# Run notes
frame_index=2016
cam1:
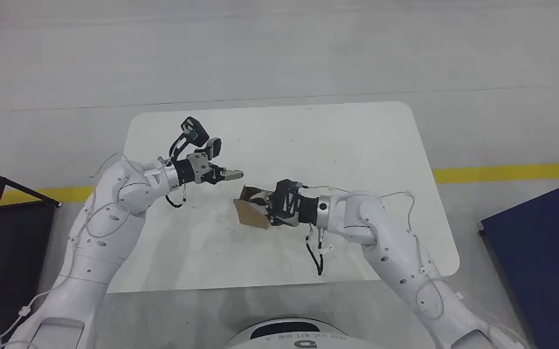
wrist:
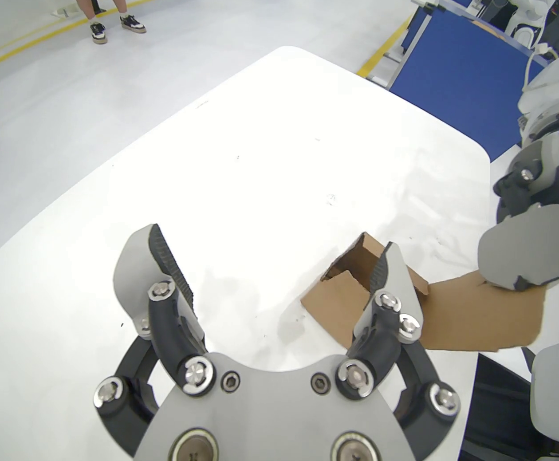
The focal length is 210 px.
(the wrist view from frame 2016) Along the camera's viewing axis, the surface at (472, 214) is 0.394 meters out.
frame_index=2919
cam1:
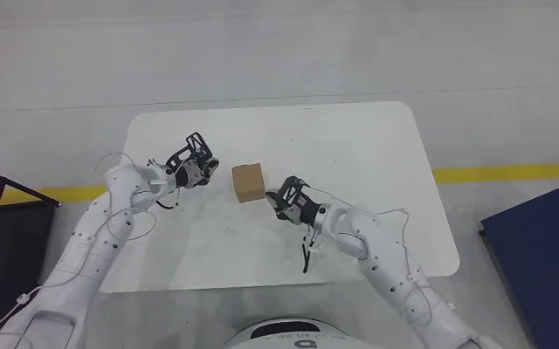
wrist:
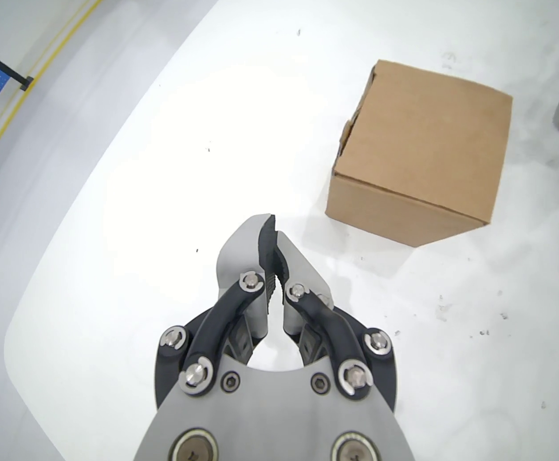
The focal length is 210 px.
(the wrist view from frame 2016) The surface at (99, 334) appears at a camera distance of 0.206 meters.
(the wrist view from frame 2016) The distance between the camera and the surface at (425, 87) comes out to 0.936 meters.
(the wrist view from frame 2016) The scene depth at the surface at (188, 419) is 0.050 meters.
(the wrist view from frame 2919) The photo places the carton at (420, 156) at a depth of 0.109 meters.
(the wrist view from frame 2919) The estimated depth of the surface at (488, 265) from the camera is 0.166 meters.
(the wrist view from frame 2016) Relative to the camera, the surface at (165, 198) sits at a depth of 0.292 meters.
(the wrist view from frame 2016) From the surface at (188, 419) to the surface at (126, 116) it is 1.676 meters.
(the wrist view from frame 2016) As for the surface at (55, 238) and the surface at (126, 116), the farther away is the surface at (126, 116).
